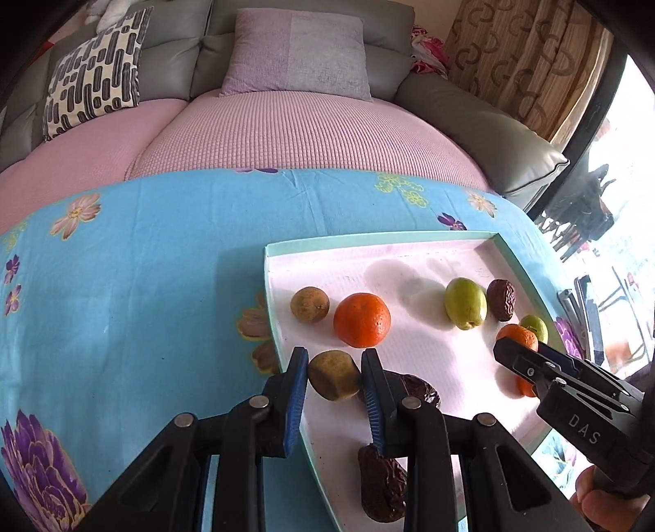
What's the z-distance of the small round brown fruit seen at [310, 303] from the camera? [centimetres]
The camera is 16.6 cm from the small round brown fruit seen at [310, 303].

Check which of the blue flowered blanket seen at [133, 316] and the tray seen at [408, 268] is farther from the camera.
The tray is farther.

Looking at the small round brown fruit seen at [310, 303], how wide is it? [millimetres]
Approximately 25 mm.

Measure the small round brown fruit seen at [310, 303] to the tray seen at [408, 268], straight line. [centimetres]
That's roughly 11.5 cm.

